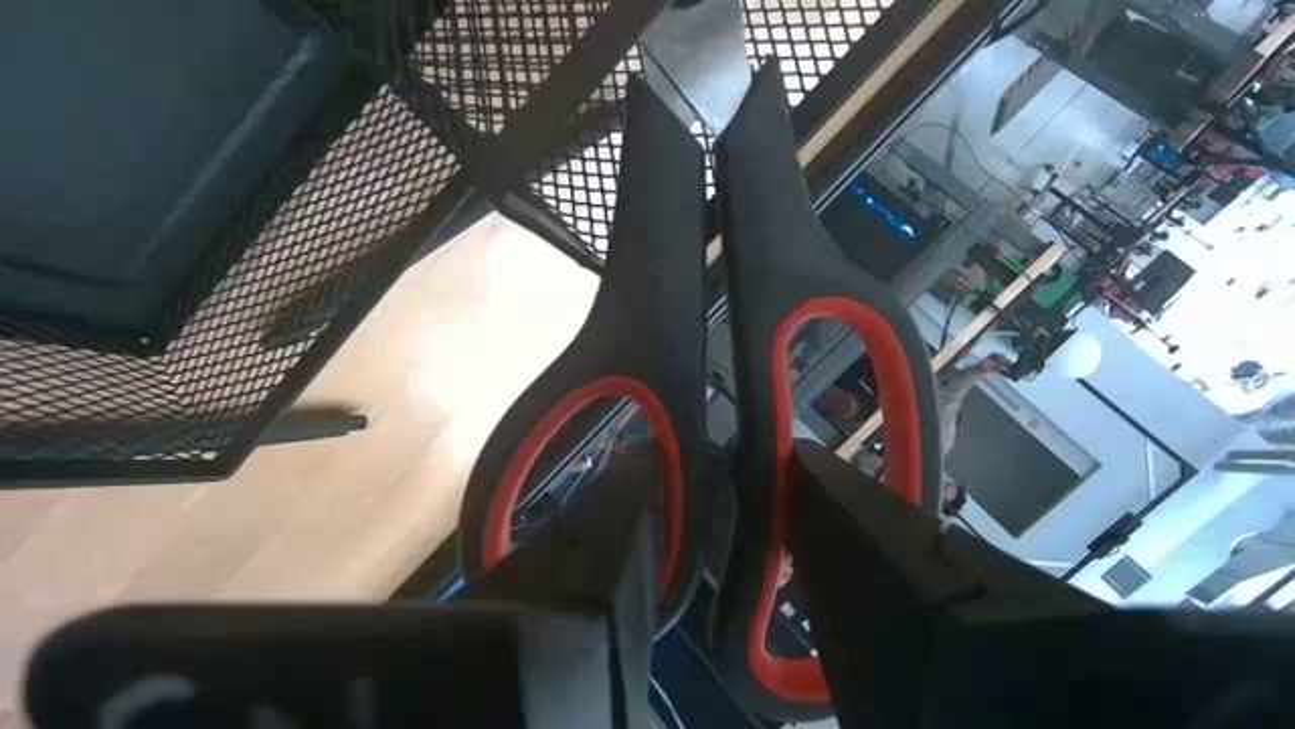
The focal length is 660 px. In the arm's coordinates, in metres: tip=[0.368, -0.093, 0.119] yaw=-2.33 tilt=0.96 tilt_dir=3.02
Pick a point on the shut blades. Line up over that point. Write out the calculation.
Shut blades: at (697, 59)
Going straight down, the gripper lands at: (329, 69)
Gap right in the image ~ 0.039 m
Gap up in the image ~ 0.032 m
Image right, in the arm's axes = (cos(yaw), sin(yaw)) = (cos(-2.33), sin(-2.33)) = (-0.688, -0.725)
Image up, in the arm's axes = (-sin(yaw), cos(yaw)) = (0.725, -0.688)
Move = gap right * image right + gap up * image up = 0.039 * (-0.688, -0.725) + 0.032 * (0.725, -0.688) = (-0.004, -0.050) m
Goal = tip + move = (0.368, -0.093) + (-0.004, -0.050) = (0.364, -0.143) m
Length of the move = sqrt((-0.004)**2 + (-0.050)**2) = 0.050 m
Lined up already (within 0.02 m)? 0.050 >= 0.02, so no
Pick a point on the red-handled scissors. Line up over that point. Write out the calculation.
Red-handled scissors: at (697, 304)
Going straight down, the gripper lands at: (329, 69)
Gap right in the image ~ 0.012 m
Gap up in the image ~ 0.018 m (as if seen from straight overhead; perspective puts the point's pixel below the landing spot)
Image right, in the arm's axes = (cos(yaw), sin(yaw)) = (cos(-2.33), sin(-2.33)) = (-0.688, -0.725)
Image up, in the arm's axes = (-sin(yaw), cos(yaw)) = (0.725, -0.688)
Move = gap right * image right + gap up * image up = 0.012 * (-0.688, -0.725) + 0.018 * (0.725, -0.688) = (0.005, -0.021) m
Goal = tip + move = (0.368, -0.093) + (0.005, -0.021) = (0.373, -0.114) m
Length of the move = sqrt(0.005**2 + (-0.021)**2) = 0.022 m
Lined up already (within 0.02 m)? 0.022 >= 0.02, so no
